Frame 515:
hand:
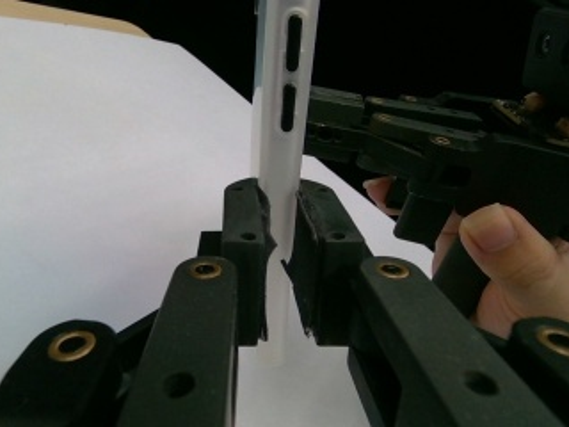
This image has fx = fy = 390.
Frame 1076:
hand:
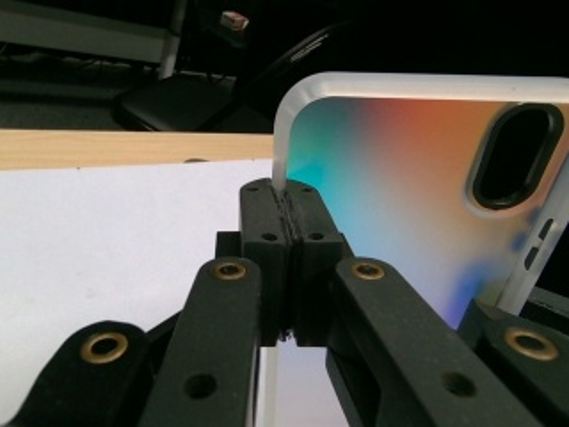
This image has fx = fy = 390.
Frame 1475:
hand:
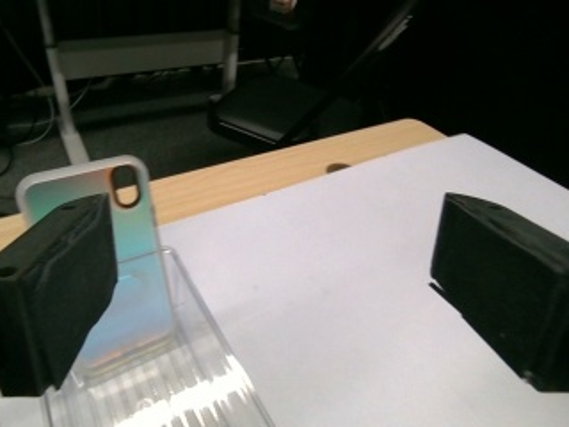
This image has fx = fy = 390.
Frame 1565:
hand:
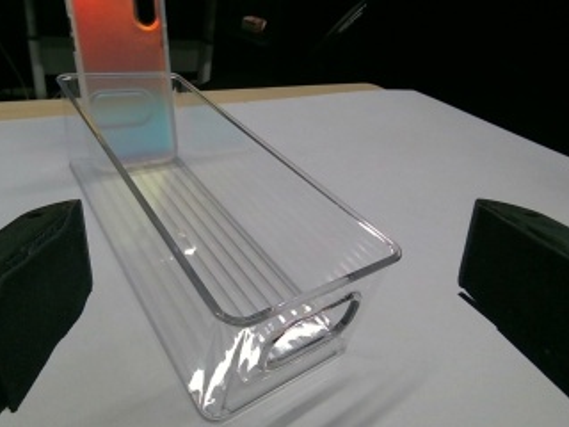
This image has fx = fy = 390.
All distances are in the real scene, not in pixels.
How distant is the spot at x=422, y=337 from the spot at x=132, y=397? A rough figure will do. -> The distance is about 0.17 m.
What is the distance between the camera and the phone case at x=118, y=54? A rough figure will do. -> 0.29 m from the camera.
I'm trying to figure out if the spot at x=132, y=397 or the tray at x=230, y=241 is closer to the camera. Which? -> Going with the spot at x=132, y=397.
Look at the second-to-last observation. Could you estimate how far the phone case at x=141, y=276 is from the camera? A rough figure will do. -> About 0.26 m from the camera.
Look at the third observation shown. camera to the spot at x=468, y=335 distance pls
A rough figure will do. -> 0.35 m.
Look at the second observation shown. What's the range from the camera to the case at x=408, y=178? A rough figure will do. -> Looks like 0.11 m.
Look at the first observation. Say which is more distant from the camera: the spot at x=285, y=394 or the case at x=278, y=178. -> That would be the spot at x=285, y=394.
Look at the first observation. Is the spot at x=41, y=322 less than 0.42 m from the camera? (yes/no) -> yes
